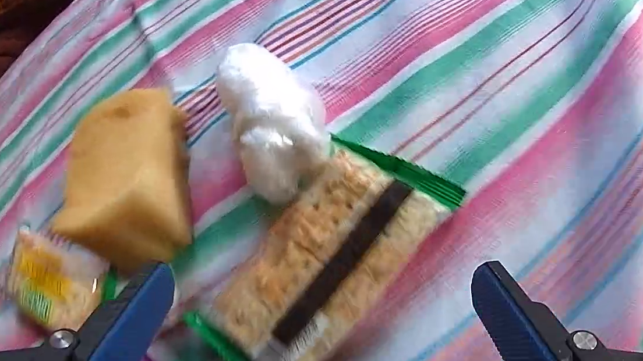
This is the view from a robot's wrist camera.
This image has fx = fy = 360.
* **the plastic bag near 280,135 width estimate:** 39 millimeters
